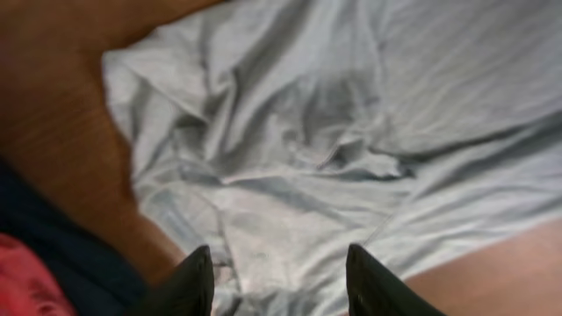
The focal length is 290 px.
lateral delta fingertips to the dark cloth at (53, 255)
186 mm to the left.
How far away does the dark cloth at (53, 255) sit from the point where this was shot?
About 230 mm.
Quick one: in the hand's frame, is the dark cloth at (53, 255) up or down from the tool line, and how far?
100 mm down.
